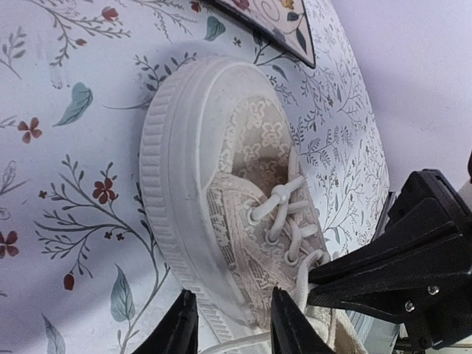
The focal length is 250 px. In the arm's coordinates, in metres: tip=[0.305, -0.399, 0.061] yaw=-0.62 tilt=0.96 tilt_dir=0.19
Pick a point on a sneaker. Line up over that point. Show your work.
Sneaker: at (233, 217)
Going straight down, the gripper lands at: (165, 276)
Error right in the picture ~ 0.007 m
Error up in the picture ~ 0.035 m
Picture right, in the arm's axes = (cos(yaw), sin(yaw)) = (cos(-0.62), sin(-0.62)) = (0.814, -0.581)
Picture up, in the arm's axes = (-sin(yaw), cos(yaw)) = (0.581, 0.814)
Move = error right * picture right + error up * picture up = 0.007 * (0.814, -0.581) + 0.035 * (0.581, 0.814) = (0.026, 0.024) m
Target = tip + move = (0.305, -0.399) + (0.026, 0.024) = (0.331, -0.375) m
Length of the move = sqrt(0.026**2 + 0.024**2) = 0.035 m
Lined up before moving (within 0.02 m)? 0.035 >= 0.02, so no
